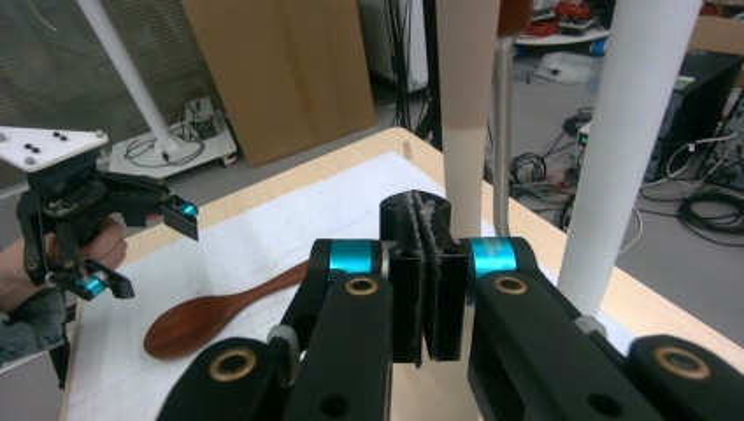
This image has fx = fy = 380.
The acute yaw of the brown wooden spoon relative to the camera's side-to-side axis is 23 degrees.
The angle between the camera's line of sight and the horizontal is 37 degrees.
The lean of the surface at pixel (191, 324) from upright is 81 degrees.
